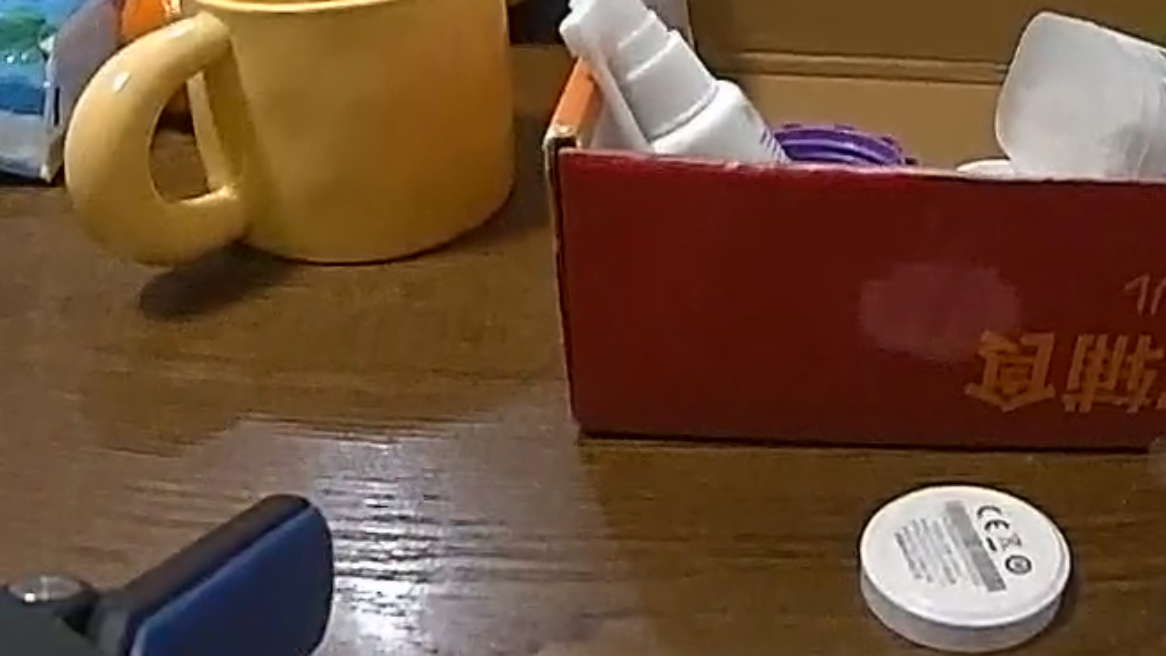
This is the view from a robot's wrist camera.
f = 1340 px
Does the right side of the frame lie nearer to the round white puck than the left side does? yes
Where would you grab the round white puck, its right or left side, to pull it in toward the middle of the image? left
